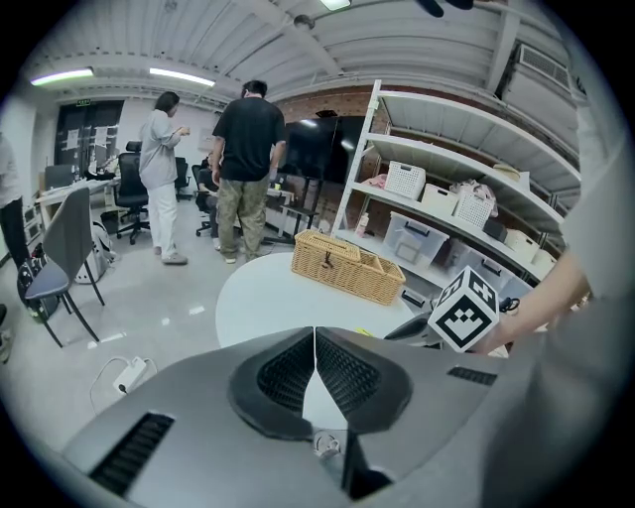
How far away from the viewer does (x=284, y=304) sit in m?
0.312

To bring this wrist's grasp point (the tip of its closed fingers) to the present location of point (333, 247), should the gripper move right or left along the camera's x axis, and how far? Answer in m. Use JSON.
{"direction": "right", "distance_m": 0.043}

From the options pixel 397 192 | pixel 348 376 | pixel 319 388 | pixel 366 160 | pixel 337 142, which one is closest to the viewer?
pixel 348 376

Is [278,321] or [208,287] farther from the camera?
[208,287]

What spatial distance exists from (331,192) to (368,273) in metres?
1.811

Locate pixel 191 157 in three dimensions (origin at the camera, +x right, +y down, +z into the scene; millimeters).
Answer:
(-3482, -2827, 3032)

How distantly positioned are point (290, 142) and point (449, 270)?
2221 mm

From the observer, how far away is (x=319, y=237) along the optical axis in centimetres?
45.4

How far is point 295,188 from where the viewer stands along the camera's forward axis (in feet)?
7.230

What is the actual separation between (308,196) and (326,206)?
1.068ft

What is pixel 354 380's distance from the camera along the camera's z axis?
0.067m

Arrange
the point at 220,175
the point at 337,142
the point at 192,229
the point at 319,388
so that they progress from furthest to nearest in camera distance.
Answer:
the point at 192,229
the point at 337,142
the point at 220,175
the point at 319,388

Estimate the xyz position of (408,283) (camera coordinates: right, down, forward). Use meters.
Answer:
(0.781, 0.220, 1.136)

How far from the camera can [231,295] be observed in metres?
0.284

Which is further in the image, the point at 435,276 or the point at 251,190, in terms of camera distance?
the point at 251,190

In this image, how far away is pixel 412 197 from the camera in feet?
2.873

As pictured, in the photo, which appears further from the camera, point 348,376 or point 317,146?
point 317,146

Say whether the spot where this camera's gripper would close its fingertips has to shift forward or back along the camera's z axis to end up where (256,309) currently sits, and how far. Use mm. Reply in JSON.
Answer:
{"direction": "forward", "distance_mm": 166}

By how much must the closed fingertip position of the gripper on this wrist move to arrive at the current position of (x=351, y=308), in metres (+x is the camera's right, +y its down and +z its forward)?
(0.083, 0.074, 0.249)

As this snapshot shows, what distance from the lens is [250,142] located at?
3.134 feet

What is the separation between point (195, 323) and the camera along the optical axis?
2.578 ft

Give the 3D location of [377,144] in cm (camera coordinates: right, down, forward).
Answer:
(50.4, -92.1, 99.9)

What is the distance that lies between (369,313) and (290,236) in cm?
226.6

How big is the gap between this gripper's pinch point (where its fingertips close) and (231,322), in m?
0.204

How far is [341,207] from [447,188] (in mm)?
1112

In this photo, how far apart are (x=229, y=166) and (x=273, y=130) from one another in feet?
1.537

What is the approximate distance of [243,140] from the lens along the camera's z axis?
3.042 ft
